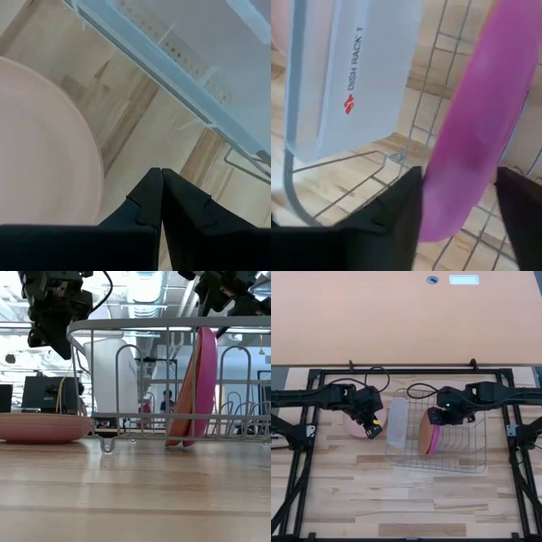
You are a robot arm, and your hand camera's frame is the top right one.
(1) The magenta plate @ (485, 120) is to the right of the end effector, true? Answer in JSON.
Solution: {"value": true}
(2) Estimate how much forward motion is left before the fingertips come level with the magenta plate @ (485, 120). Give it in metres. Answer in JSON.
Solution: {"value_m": 0.013}
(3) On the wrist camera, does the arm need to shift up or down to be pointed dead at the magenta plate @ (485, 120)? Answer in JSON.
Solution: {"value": "up"}
